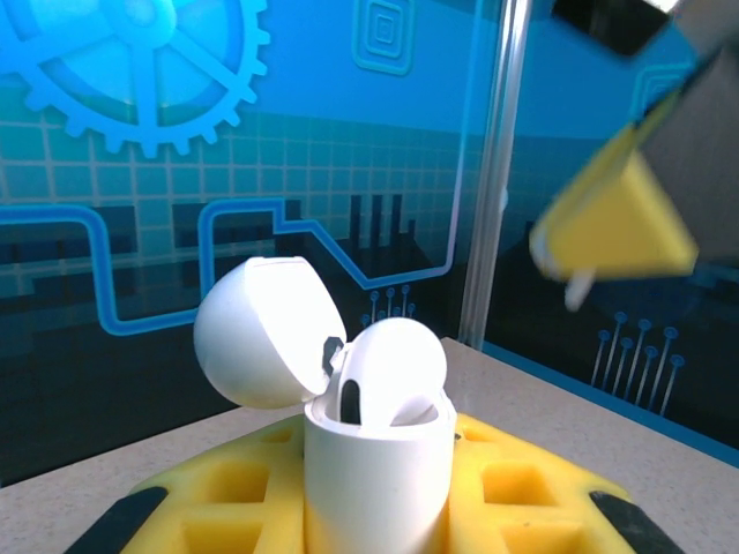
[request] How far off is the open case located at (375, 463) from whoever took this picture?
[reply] About 5.3 cm from the camera.
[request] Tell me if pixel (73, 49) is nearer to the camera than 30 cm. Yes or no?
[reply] No
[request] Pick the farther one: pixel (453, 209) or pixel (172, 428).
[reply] Probably pixel (453, 209).
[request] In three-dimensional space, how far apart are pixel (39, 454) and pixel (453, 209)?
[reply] 70.5 cm or so.
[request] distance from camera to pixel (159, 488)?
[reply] Approximately 6.1 cm.
